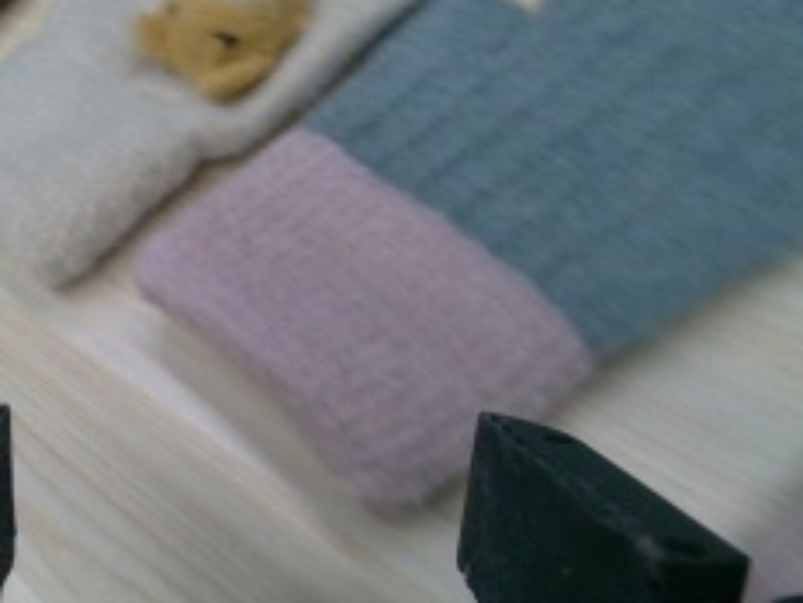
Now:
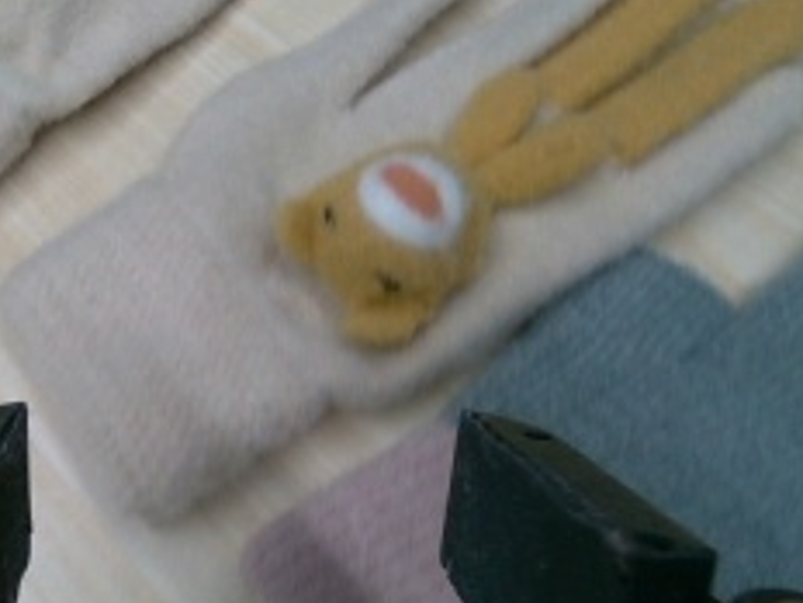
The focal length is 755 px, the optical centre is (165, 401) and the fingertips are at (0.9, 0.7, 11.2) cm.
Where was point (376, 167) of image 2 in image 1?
out of view
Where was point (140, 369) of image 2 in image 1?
[31, 157]
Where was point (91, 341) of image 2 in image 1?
out of view
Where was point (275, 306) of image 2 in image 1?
[141, 95]
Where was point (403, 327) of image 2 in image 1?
[249, 74]
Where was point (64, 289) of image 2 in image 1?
out of view
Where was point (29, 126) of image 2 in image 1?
out of view
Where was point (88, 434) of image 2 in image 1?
out of view
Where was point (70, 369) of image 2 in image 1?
out of view
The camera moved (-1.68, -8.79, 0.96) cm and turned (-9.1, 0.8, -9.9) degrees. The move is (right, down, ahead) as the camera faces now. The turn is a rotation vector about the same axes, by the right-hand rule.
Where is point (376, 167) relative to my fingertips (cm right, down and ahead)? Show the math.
Match in image 1: out of view, so can't triangulate
Depth: about 16.1 cm
Right of the camera = (x - centre x) * depth / focal length = (376 - 165) * 16.1 / 755 = 4.5 cm
Down from the camera = (y - centre y) * depth / focal length = (167 - 401) * 16.1 / 755 = -5.0 cm
Offset = (right, down, depth) - fingertips = (4.5, -5.0, 16.1) - (0.9, 0.7, 11.2) = (3.6, -5.7, 4.9) cm
Would the fingertips close on that exact spot? no
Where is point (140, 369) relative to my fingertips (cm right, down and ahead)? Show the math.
Match in image 1: (31, 157)
Lens distortion: small
Without the rotation = (31, 157) rotated by (9.1, -0.8, 9.9) degrees = (68, -7)
Shift in y = -7 - 369 = -376 px
Pixels from centre = -7 - 401 = -408 px
Depth = (focal length * move down - pixels from centre * move ahead) / shift = (755 * (-8.79) - (-408) * 0.96) / (-376) = (-6636.45 - (-391.68)) / (-376) = -6244.77 / (-376) = 16.6 cm
Right of the camera = (x - centre x) * depth / focal length = (140 - 165) * 16.6 / 755 = -0.5 cm
Down from the camera = (y - centre y) * depth / focal length = (369 - 401) * 16.6 / 755 = -0.7 cm
Offset = (right, down, depth) - fingertips = (-0.5, -0.7, 16.6) - (0.9, 0.7, 11.2) = (-1.4, -1.4, 5.4) cm
Would the fingertips close on that exact spot? no
